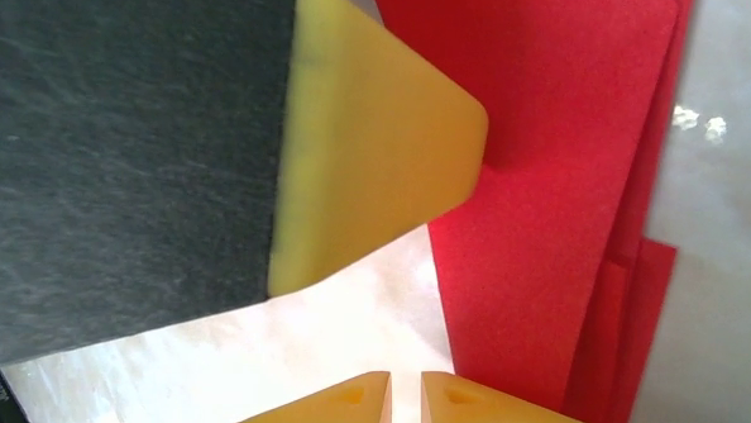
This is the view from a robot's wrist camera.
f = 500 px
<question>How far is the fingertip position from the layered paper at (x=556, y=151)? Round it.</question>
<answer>0.05 m.</answer>
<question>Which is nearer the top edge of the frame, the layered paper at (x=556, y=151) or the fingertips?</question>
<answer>The layered paper at (x=556, y=151).</answer>
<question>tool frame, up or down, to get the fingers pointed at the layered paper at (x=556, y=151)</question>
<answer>Up.</answer>
